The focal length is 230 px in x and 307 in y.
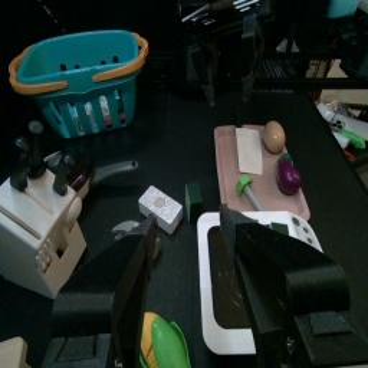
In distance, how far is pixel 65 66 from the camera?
56.1 centimetres

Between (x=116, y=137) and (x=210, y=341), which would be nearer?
(x=210, y=341)

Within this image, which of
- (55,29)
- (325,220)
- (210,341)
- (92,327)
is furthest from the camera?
(55,29)

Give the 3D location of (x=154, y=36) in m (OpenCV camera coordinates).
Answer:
(-0.096, -0.357, 0.715)

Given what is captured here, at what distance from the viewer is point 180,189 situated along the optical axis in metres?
0.415

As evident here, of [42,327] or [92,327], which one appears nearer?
[92,327]

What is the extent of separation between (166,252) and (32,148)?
0.200 m

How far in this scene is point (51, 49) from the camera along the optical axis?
1.742 feet

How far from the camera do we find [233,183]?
41.5cm

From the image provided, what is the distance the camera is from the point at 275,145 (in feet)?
1.458

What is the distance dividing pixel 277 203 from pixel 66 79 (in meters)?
0.419

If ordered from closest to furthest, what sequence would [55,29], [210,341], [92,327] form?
[92,327], [210,341], [55,29]

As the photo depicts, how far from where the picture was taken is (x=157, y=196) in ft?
1.233

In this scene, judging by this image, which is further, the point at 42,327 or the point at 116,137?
the point at 116,137

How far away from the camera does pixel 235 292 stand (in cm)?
27.1

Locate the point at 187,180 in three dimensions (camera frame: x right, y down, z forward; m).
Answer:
(0.005, -0.007, 0.426)

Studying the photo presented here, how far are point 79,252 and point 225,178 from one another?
262 millimetres

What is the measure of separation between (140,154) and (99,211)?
129 mm

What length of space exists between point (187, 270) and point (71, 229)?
0.544 feet

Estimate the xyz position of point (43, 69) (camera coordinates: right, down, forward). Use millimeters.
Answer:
(-330, -204, 522)

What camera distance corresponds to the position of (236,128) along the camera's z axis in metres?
0.487

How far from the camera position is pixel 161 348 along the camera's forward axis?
0.229 meters

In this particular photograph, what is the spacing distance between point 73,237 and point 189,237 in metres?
0.167
